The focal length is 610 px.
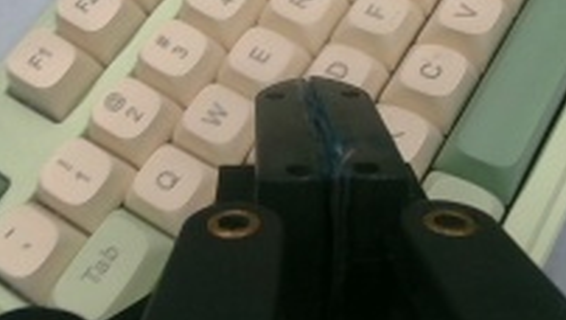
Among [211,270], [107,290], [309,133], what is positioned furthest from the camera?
[107,290]

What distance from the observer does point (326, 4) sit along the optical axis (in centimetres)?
15.2

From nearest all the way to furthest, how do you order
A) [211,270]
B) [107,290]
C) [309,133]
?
[211,270] < [309,133] < [107,290]

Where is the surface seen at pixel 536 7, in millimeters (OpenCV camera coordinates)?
(60, -36, 145)

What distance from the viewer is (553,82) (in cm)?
13.4

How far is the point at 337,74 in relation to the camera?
0.14 metres

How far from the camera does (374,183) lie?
0.08 m

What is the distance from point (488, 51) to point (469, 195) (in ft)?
0.12

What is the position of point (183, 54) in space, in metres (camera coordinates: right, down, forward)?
(-0.024, -0.025, 0.147)

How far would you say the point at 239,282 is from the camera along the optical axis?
0.219ft

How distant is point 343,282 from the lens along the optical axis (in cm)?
8.5

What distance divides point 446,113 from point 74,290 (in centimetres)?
8.9

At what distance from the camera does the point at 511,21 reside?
0.15m

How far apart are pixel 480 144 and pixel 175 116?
7.0 centimetres

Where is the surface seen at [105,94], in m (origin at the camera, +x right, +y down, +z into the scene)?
(-0.042, -0.016, 0.144)

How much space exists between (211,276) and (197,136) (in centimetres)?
7.4

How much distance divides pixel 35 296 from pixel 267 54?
0.08 metres

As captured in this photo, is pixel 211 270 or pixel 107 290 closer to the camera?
pixel 211 270

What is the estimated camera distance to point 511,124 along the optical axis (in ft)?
0.43

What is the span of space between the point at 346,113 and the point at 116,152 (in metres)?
0.07

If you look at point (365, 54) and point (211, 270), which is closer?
point (211, 270)

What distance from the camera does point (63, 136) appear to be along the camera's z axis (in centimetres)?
14.9
